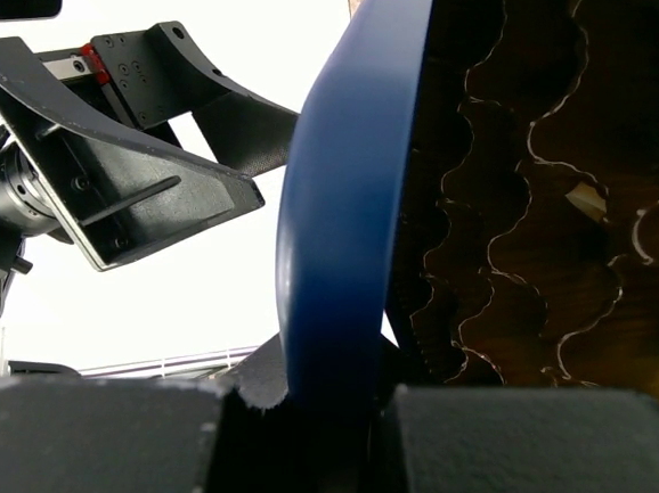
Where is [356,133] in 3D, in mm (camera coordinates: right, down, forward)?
(4, -18, 70)

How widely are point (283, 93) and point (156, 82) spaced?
1.315 ft

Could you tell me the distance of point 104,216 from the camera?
199 mm

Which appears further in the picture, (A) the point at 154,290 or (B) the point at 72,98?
(A) the point at 154,290

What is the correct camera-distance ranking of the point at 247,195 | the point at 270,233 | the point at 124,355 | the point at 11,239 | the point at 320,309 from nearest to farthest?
the point at 320,309, the point at 247,195, the point at 11,239, the point at 270,233, the point at 124,355

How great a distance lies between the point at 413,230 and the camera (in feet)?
0.837

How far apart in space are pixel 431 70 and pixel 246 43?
0.461 metres

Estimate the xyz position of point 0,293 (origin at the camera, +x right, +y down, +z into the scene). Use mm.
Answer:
(-219, 31, 299)

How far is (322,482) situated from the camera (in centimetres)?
7.8

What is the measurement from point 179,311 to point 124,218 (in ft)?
2.134

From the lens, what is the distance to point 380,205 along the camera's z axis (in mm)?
67

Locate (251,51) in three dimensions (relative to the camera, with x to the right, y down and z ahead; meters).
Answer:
(-0.104, -0.261, 0.596)

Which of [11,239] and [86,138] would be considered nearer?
[86,138]

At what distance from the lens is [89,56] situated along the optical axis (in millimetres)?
231

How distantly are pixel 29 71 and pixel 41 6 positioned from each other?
6.7 centimetres

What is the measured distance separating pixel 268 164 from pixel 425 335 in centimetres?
13.6

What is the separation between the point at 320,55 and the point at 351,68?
1.932ft

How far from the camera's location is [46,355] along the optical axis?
80.2cm

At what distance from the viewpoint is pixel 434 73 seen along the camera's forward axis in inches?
7.84

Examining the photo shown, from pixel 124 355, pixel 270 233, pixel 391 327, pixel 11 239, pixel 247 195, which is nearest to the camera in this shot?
pixel 247 195

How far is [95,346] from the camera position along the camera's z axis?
81.5cm

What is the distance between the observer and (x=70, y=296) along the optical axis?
2.451 feet

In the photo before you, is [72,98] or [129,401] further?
[72,98]
